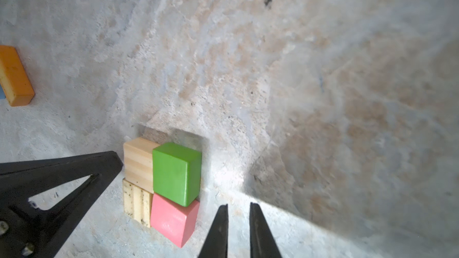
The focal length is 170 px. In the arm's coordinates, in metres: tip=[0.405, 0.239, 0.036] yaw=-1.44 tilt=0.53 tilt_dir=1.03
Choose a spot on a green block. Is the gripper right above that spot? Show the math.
Green block: at (176, 174)
Going straight down, the gripper lands at: (246, 197)
Offset right in the image ≈ -0.041 m
Offset up in the image ≈ 0.013 m
Image right, in the arm's axes = (cos(yaw), sin(yaw)) = (cos(-1.44), sin(-1.44)) = (0.130, -0.991)
Image up, in the arm's axes = (-sin(yaw), cos(yaw)) = (0.991, 0.130)
Move = offset right × image right + offset up × image up = -0.041 × (0.130, -0.991) + 0.013 × (0.991, 0.130) = (0.008, 0.042) m
Goal = tip + move = (0.405, 0.239) + (0.008, 0.042) = (0.413, 0.281) m
Length of the move = √(0.008² + 0.042²) = 0.043 m
Lined up (within 0.02 m)? 0.043 ≥ 0.02, so no
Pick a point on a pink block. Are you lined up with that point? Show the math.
Pink block: at (173, 219)
Going straight down, the gripper lands at: (246, 197)
Offset right in the image ≈ -0.047 m
Offset up in the image ≈ -0.019 m
Image right, in the arm's axes = (cos(yaw), sin(yaw)) = (cos(-1.44), sin(-1.44)) = (0.130, -0.991)
Image up, in the arm's axes = (-sin(yaw), cos(yaw)) = (0.991, 0.130)
Move = offset right × image right + offset up × image up = -0.047 × (0.130, -0.991) + (-0.019) × (0.991, 0.130) = (-0.025, 0.044) m
Goal = tip + move = (0.405, 0.239) + (-0.025, 0.044) = (0.380, 0.283) m
Length of the move = √((-0.025)² + 0.044²) = 0.051 m
Lined up (within 0.02 m)? 0.051 ≥ 0.02, so no
